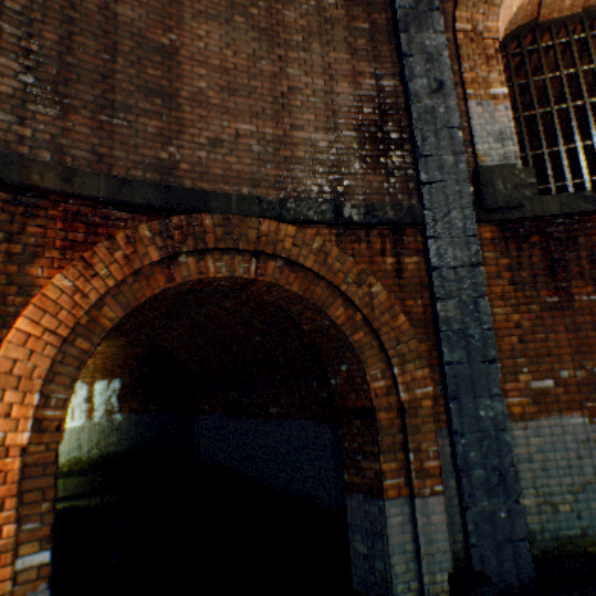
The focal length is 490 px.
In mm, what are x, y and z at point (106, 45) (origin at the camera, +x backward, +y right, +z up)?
(-5179, -2064, 2750)

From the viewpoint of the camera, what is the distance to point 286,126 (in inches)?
240

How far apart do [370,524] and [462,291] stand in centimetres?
294

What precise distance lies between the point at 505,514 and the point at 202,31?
667cm

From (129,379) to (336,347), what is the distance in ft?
48.1

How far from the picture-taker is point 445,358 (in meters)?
5.78

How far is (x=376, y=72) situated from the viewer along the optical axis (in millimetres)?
6571

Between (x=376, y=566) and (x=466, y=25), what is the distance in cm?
717

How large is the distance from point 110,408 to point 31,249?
615 inches

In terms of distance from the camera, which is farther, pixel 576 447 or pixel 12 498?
pixel 576 447

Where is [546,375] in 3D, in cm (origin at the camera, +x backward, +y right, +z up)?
(-593, 306, -92)

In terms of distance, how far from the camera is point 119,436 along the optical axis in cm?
1882

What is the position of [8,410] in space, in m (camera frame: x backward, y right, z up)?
(-4.07, -2.24, -0.85)

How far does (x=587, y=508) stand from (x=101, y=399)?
16686 mm

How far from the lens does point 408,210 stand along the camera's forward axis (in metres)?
6.16

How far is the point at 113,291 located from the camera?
191 inches

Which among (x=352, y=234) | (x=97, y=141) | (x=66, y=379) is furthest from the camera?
(x=352, y=234)

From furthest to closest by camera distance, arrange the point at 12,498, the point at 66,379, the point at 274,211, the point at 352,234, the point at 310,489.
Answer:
the point at 310,489
the point at 352,234
the point at 274,211
the point at 66,379
the point at 12,498

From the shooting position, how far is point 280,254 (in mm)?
5625

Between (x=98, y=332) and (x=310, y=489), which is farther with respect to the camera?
(x=310, y=489)

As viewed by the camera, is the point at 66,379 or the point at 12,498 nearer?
the point at 12,498

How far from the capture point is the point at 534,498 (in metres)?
5.74

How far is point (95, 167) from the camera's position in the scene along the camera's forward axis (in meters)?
4.92
